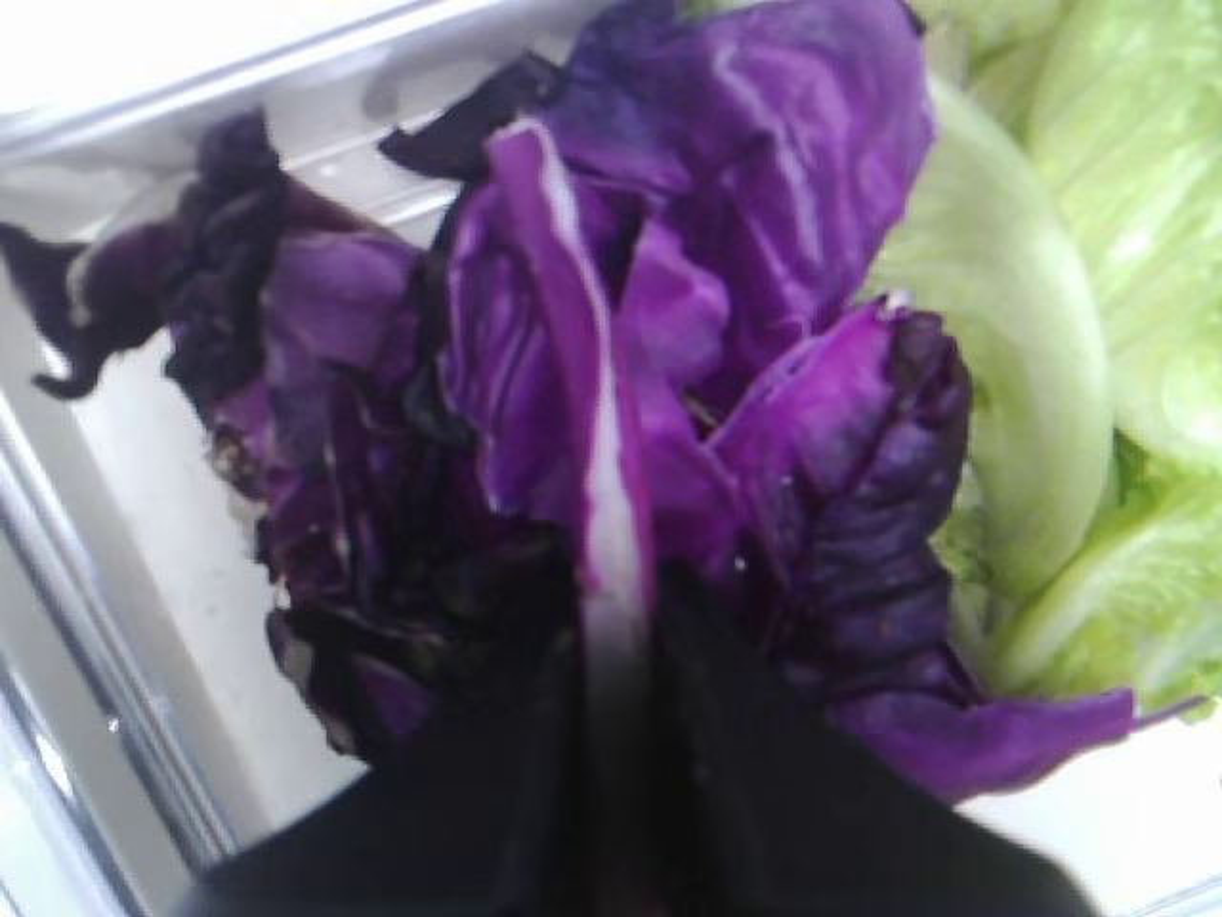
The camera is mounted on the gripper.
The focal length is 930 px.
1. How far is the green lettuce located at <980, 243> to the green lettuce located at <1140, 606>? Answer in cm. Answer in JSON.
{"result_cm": 5.5}
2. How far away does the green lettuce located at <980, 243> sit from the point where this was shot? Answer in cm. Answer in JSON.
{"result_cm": 11.4}
